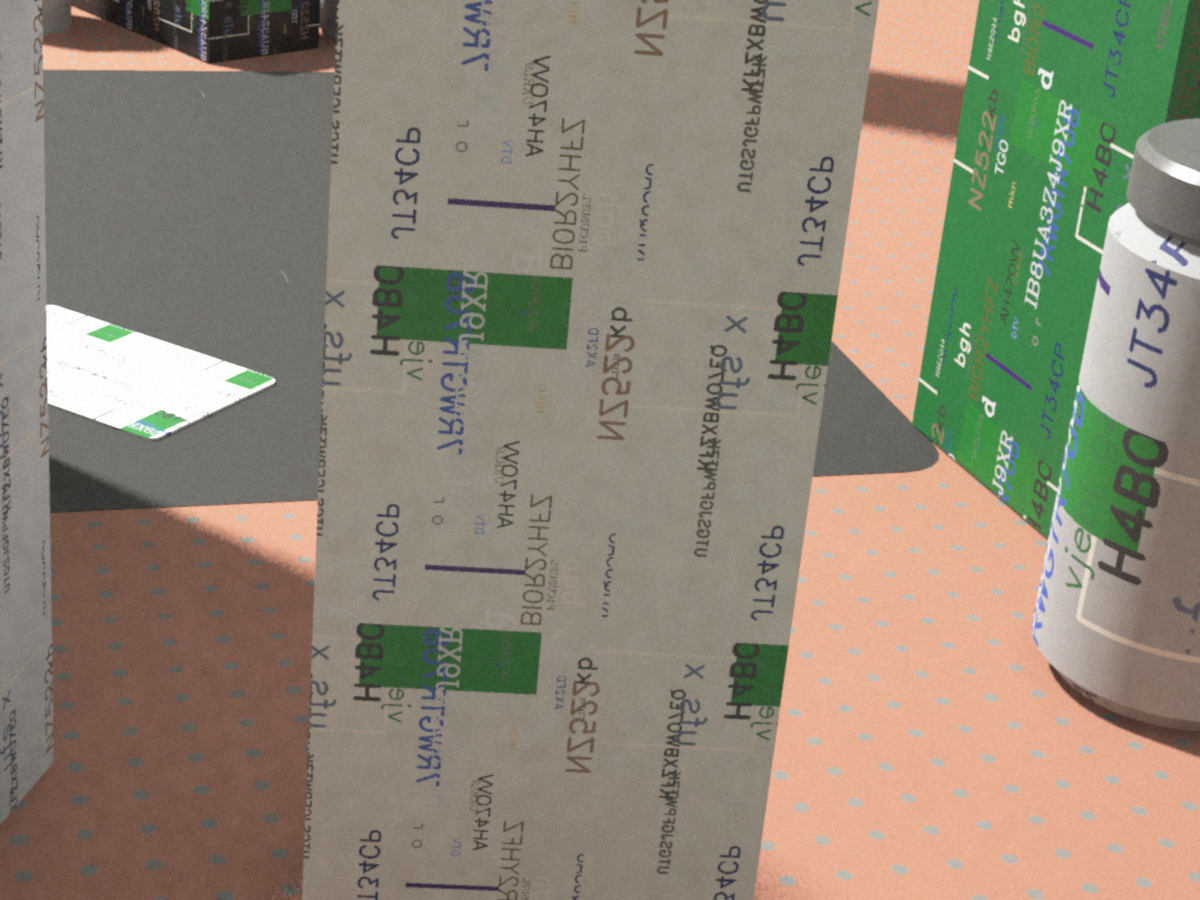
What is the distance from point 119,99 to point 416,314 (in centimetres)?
59.5

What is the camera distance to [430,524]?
1.060 ft

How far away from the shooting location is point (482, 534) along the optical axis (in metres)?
0.324

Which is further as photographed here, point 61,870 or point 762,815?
point 61,870

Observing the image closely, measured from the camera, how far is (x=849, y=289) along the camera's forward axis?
2.448 feet

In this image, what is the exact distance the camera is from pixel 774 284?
310 millimetres

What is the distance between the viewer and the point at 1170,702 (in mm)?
493

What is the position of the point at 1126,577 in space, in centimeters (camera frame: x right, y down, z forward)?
(11.4, 2.8, 48.7)

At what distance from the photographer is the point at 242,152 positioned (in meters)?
0.823

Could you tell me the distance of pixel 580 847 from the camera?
34.8cm

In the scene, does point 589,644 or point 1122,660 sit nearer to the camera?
point 589,644

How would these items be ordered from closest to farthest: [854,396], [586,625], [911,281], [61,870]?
[586,625] → [61,870] → [854,396] → [911,281]

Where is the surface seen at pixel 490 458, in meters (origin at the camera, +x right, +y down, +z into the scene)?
(-0.016, 0.001, 0.319)

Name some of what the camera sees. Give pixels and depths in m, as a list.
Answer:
- card (137, 377): 0.626 m

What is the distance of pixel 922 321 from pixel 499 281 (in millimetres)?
433

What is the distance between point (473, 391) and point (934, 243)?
50.6cm

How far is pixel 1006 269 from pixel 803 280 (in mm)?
293

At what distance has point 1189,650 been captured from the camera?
19.16 inches
